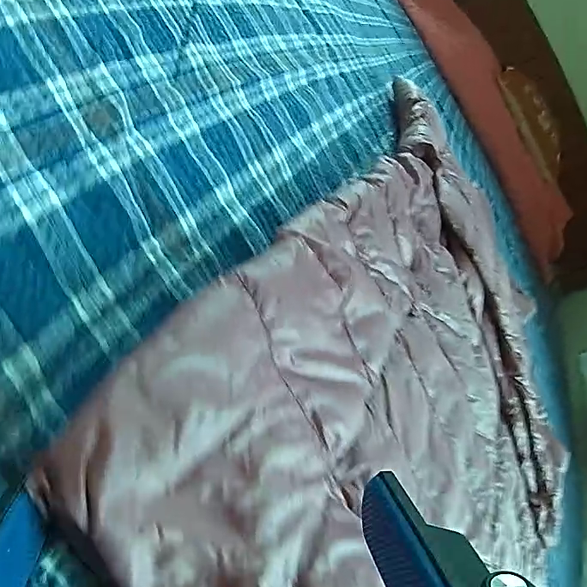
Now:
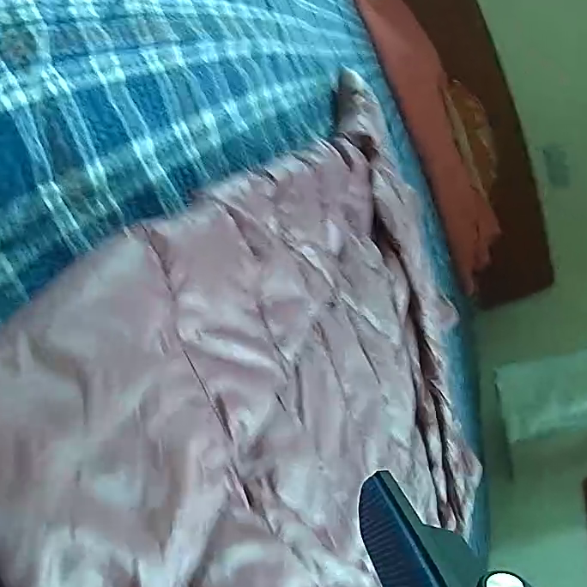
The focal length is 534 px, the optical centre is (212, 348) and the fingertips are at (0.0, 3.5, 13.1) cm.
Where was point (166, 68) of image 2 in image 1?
[233, 113]
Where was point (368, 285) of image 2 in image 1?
[444, 291]
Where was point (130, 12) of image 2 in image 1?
[194, 65]
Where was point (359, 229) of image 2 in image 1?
[430, 238]
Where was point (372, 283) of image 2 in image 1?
[448, 289]
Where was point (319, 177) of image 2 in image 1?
[387, 194]
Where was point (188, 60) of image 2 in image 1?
[252, 101]
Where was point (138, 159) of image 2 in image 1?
[222, 205]
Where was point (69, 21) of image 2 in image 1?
[143, 84]
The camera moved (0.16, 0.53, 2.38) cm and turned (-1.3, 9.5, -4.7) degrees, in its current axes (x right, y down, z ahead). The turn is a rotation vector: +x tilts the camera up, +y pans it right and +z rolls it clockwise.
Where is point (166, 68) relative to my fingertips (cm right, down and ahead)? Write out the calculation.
Match in image 1: (233, 113)
Lens distortion: too large to triangulate
Depth ≈ 21.5 cm
Right of the camera ≈ -2.1 cm
Down from the camera ≈ -12.6 cm
Offset = (right, down, depth) − fingertips = (-2.1, -12.6, 21.5) − (0.0, 3.5, 13.1) = (-2.1, -16.1, 8.4) cm
Is that point where the fingertips would close? no
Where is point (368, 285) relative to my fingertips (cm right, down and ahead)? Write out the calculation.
Match in image 1: (444, 291)
Lens distortion: too large to triangulate
Depth ≈ 32.9 cm
Right of the camera ≈ 10.0 cm
Down from the camera ≈ -4.0 cm
Offset = (right, down, depth) − fingertips = (10.0, -4.0, 32.9) − (0.0, 3.5, 13.1) = (10.0, -7.5, 19.8) cm
Is that point where the fingertips would close? no
